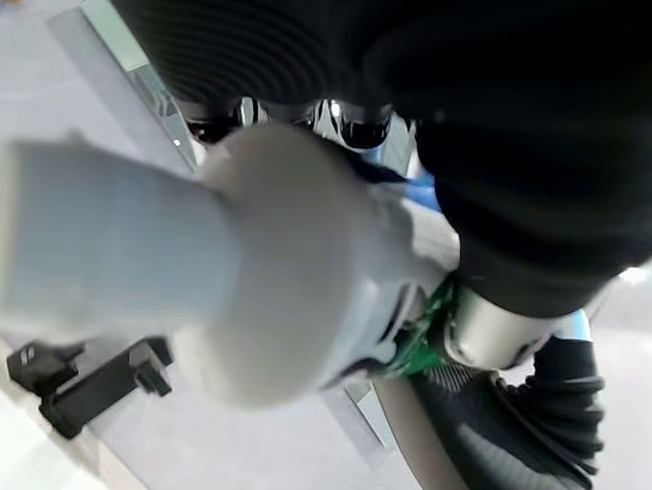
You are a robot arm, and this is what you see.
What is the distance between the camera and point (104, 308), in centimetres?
6.3cm
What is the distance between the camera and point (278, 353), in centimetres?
8.0cm
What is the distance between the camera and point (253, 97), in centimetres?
8.9cm
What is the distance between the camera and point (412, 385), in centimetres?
16.0cm
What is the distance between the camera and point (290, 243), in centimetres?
8.0cm
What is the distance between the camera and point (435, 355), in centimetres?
12.7cm
